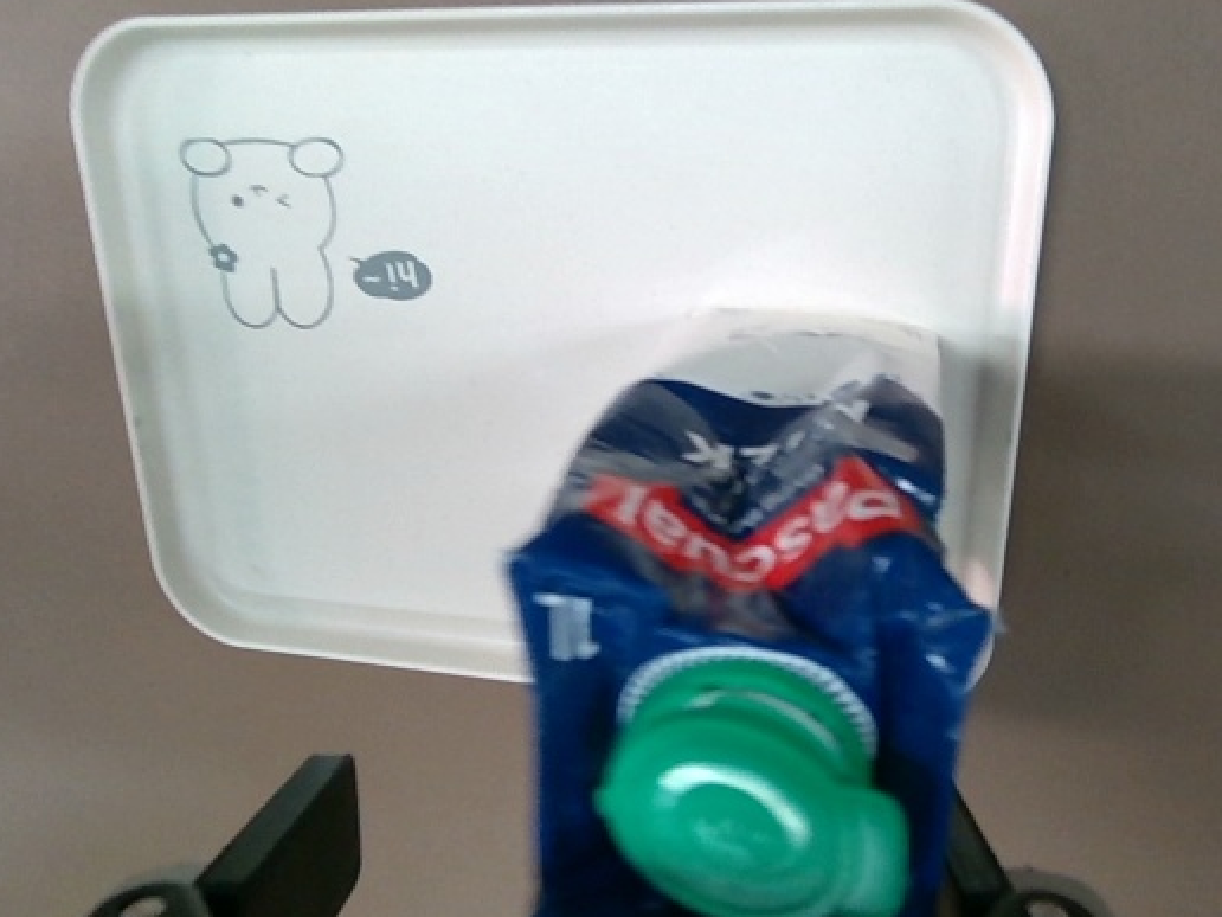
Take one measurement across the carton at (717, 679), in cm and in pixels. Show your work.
Real span ≈ 5.2 cm
Edge pixels: (531, 663), (968, 702)
Span in pixels = sqrt((968 - 531)^2 + (702 - 663)^2) = 439 px
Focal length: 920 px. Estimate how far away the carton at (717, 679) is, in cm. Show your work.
Distance from the camera = focal length * real span / span in pixels = 920 * 5.2 / 439 = 10.9 cm
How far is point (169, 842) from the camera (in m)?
0.404
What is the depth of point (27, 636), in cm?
38.7
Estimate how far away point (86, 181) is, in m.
0.313
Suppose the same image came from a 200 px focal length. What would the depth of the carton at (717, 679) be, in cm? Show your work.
Distance from the camera = focal length * real span / span in pixels = 200 * 5.2 / 439 = 2.4 cm
